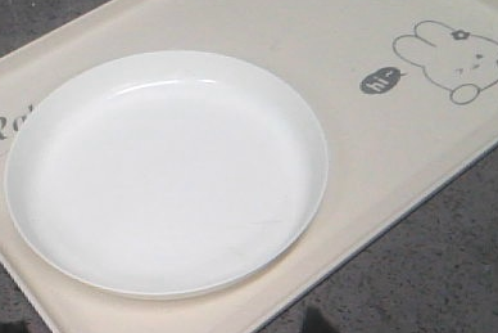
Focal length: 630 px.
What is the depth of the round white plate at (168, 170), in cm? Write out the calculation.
Real size: about 18.3 cm
Opposite edges: (5, 174), (326, 174)
Size in pixels = 326 - 5 = 321 px
Depth = focal length * real size / size in pixels = 630 * 18.3 / 321 = 35.9 cm
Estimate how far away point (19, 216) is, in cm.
34.9
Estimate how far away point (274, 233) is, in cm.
34.4
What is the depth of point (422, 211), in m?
0.349
